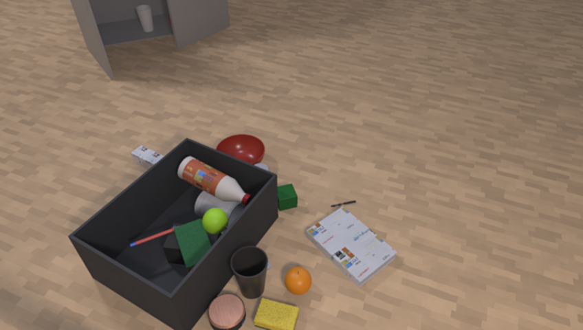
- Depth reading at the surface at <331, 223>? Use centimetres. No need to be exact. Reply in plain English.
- Roughly 113 centimetres from the viewpoint.
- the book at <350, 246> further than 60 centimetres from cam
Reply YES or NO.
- YES
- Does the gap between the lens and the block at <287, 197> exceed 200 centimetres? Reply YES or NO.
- NO
